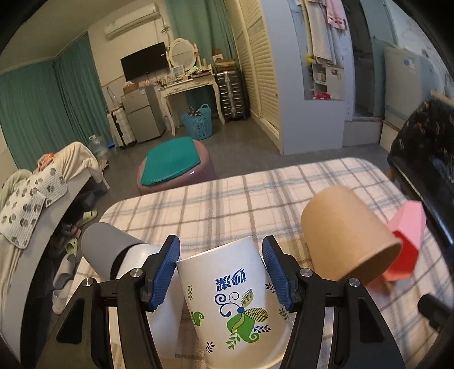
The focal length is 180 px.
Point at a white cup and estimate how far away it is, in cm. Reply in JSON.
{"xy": [243, 327], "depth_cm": 6.7}
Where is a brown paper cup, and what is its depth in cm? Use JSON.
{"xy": [349, 242], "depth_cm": 9.6}
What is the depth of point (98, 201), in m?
1.384
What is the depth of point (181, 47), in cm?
175.3
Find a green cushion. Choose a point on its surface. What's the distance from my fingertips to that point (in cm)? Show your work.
Where the fingertips would meet: pixel (220, 240), depth ≈ 13.1 cm
Green cushion: pixel (170, 159), depth ≈ 53.9 cm
Ahead = object depth - fingertip depth = 53.9 - 13.1 = 40.8 cm
Right of the fingertips ≈ -15.9 cm
Down from the fingertips ≈ -14.8 cm
Distance = sqrt(ahead^2 + right^2 + down^2) = sqrt(40.8^2 + (-15.9)^2 + (-14.8)^2) = 46.2 cm
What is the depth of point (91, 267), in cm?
20.9
